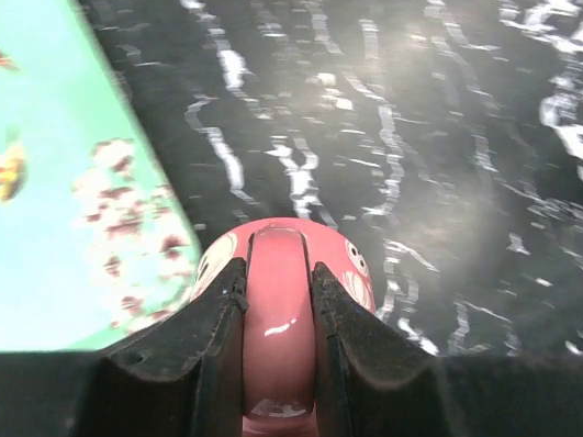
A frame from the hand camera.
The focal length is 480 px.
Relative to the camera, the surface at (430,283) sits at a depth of 0.36 m.
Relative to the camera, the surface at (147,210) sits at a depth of 0.35 m.
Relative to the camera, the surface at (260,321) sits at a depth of 0.12 m.
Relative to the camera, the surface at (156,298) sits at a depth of 0.36 m.
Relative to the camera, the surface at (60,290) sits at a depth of 0.36 m.
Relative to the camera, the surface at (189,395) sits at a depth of 0.06 m.
